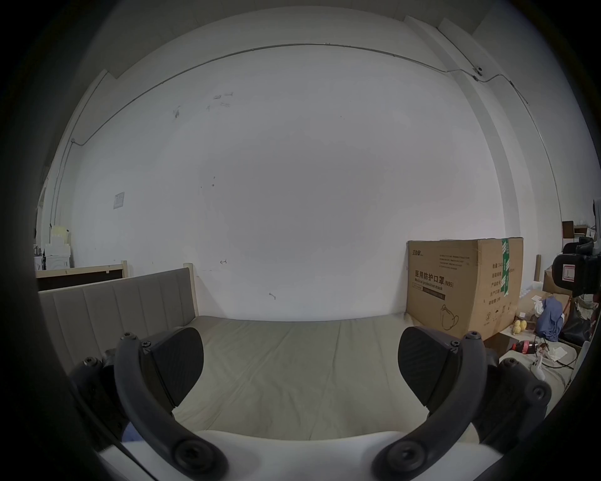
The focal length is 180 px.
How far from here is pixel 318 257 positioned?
1.114m

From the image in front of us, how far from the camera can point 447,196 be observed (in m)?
1.061

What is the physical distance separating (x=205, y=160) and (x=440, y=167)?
186.8 centimetres

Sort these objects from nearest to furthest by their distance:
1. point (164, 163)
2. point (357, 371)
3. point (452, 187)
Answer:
point (357, 371)
point (452, 187)
point (164, 163)

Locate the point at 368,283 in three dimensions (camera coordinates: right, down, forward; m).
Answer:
(0.448, 0.280, 1.095)

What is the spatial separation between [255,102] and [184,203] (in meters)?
1.009

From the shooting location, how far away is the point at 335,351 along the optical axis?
2.316 feet

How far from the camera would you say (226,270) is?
1.139m

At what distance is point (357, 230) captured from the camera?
1.105 metres

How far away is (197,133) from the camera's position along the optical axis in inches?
45.80

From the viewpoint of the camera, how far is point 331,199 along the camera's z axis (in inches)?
43.91

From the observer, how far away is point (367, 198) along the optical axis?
43.42 inches

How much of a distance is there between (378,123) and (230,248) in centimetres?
144.6

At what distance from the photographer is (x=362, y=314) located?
3.575 ft

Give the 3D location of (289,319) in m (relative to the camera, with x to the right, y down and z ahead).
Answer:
(-0.077, 0.522, 1.111)

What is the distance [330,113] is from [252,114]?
0.620 m

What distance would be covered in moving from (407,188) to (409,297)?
2.518 ft

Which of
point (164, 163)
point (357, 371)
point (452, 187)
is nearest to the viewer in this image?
point (357, 371)

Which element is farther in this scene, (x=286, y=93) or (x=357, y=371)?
(x=286, y=93)

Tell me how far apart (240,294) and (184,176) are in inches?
39.94

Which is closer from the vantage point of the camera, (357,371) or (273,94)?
(357,371)

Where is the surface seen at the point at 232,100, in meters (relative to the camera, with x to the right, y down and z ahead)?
(-0.604, -1.244, 1.165)

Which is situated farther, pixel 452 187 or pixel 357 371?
pixel 452 187
